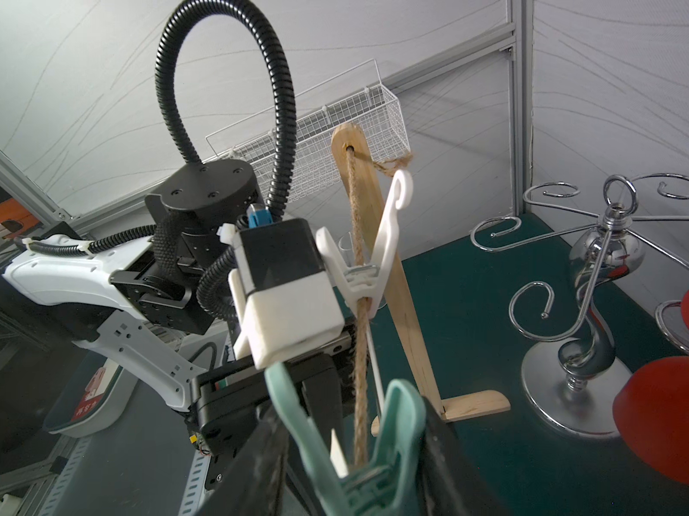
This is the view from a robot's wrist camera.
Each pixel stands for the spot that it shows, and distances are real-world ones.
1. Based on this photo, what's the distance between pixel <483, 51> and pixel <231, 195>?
0.572 m.
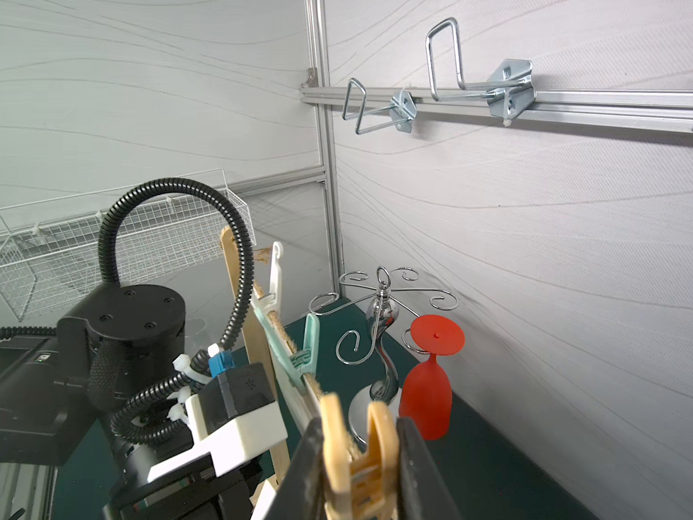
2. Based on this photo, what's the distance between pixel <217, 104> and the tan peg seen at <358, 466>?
0.739 m.
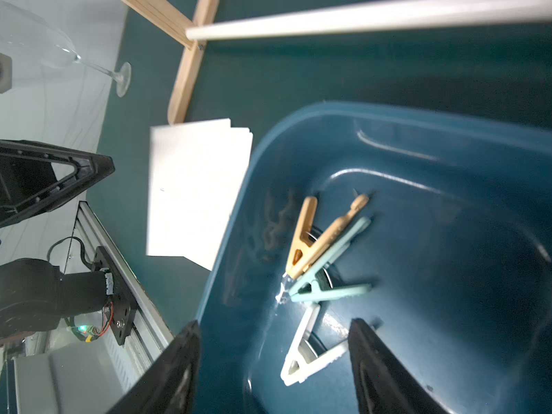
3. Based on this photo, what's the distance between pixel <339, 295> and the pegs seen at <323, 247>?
0.032 m.
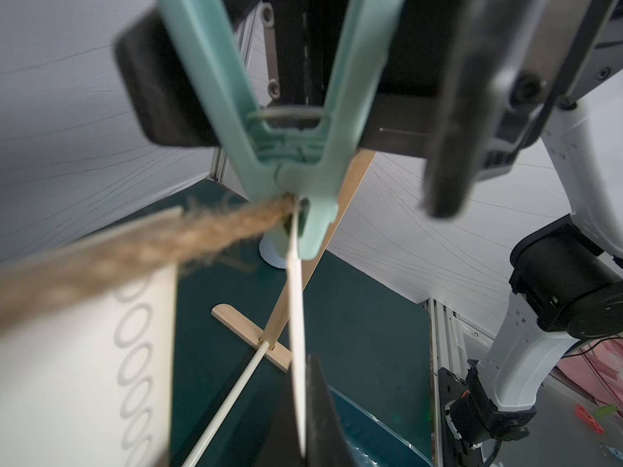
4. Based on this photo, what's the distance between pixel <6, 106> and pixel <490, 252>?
0.894 m.
